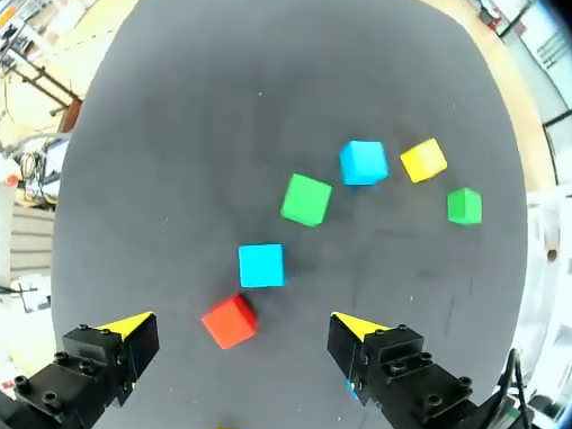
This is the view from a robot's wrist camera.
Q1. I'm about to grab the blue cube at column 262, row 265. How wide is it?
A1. 31 millimetres

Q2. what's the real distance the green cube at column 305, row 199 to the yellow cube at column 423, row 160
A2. Best guess: 121 millimetres.

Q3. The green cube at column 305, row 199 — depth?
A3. About 165 millimetres.

